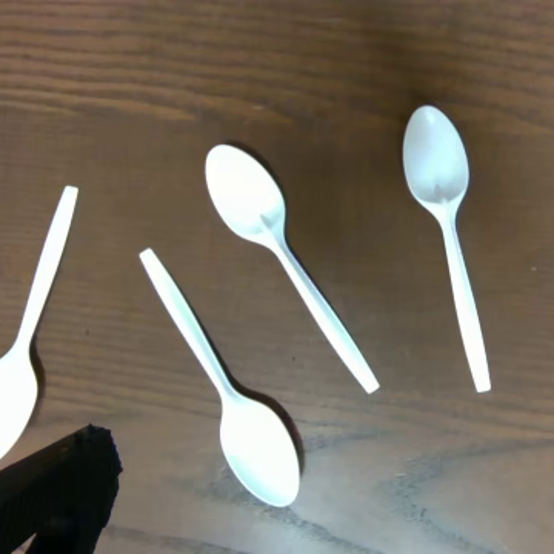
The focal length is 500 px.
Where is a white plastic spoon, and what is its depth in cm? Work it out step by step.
Pixel: (436, 160)
Edge pixels: (424, 106), (481, 391)
Size in pixels = √((481 - 424)² + (391 - 106)²) = 291 px
Actual size ≈ 17.1 cm
Depth = focal length × actual size / size in pixels = 500 × 17.1 / 291 = 29.4 cm
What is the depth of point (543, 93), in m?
0.31
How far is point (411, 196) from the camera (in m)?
0.30
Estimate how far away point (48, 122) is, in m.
0.31
